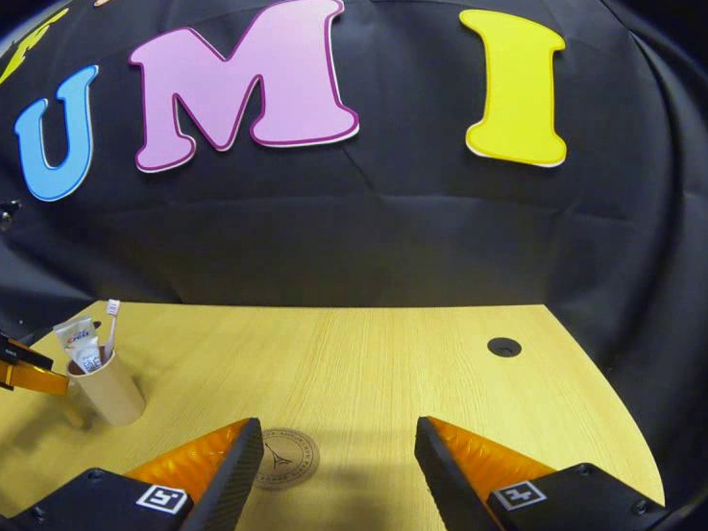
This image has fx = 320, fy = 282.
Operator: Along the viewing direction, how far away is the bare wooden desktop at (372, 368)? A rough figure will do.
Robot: 397 mm from the camera.
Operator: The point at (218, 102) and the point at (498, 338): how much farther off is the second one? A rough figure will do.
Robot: The gap is 84 mm.
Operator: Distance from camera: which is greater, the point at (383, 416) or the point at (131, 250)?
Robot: The point at (131, 250).
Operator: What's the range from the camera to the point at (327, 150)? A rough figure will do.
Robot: It's roughly 415 mm from the lens.
